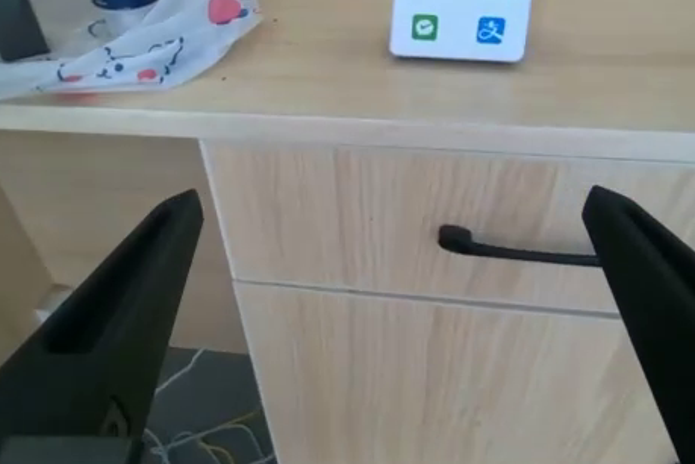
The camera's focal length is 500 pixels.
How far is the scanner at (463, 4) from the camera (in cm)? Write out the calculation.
Real size ≈ 9.4 cm
Endpoints: (392, 0), (530, 8)
Size in the image = √((530 - 392)² + (8 - 0)²) = 138 px
Depth = focal length × real size / size in the image = 500 × 9.4 / 138 = 34.1 cm
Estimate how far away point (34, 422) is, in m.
0.063
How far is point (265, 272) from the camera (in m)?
0.403
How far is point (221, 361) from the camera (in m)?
1.244
